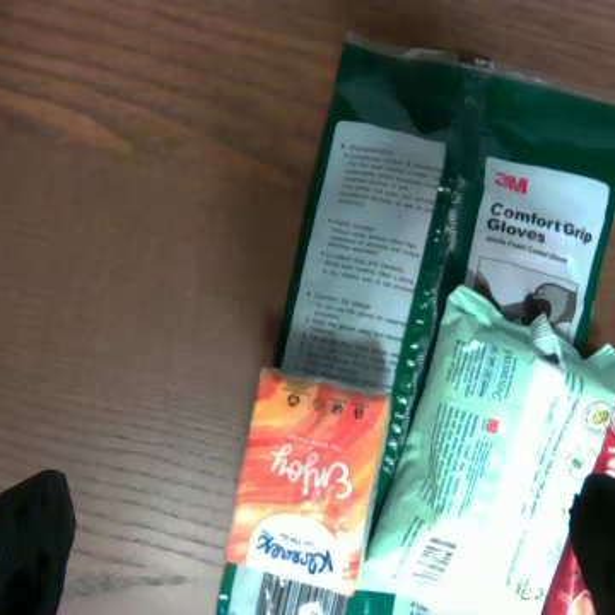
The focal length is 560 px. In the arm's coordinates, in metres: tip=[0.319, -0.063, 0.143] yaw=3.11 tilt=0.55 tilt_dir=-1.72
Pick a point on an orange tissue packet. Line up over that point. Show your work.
Orange tissue packet: pixel (320, 419)
Going straight down, the gripper lands at: (294, 427)
Gap right in the image ≈ 0.010 m
Gap up in the image ≈ 0.002 m
Image right, in the arm's axes = (cos(yaw), sin(yaw)) = (cos(3.11), sin(3.11)) = (-1.000, 0.032)
Image up, in the arm's axes = (-sin(yaw), cos(yaw)) = (-0.032, -1.000)
Move = gap right × image right + gap up × image up = 0.010 × (-1.000, 0.032) + 0.002 × (-0.032, -1.000) = (-0.010, -0.002) m
Target = tip + move = (0.319, -0.063) + (-0.010, -0.002) = (0.309, -0.065) m
Length of the move = √((-0.010)² + (-0.002)²) = 0.010 m
Lined up before moving (within 0.02 m)? 0.010 < 0.02, so yes
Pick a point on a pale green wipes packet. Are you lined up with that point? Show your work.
Pale green wipes packet: pixel (516, 400)
Going straight down, the gripper lands at: (294, 427)
Gap right in the image ≈ 0.085 m
Gap up in the image ≈ 0.010 m
Image right, in the arm's axes = (cos(yaw), sin(yaw)) = (cos(3.11), sin(3.11)) = (-1.000, 0.032)
Image up, in the arm's axes = (-sin(yaw), cos(yaw)) = (-0.032, -1.000)
Move = gap right × image right + gap up × image up = 0.085 × (-1.000, 0.032) + 0.010 × (-0.032, -1.000) = (-0.085, -0.007) m
Target = tip + move = (0.319, -0.063) + (-0.085, -0.007) = (0.234, -0.070) m
Length of the move = √((-0.085)² + (-0.007)²) = 0.085 m
Lined up (within 0.02 m)? 0.085 ≥ 0.02, so no
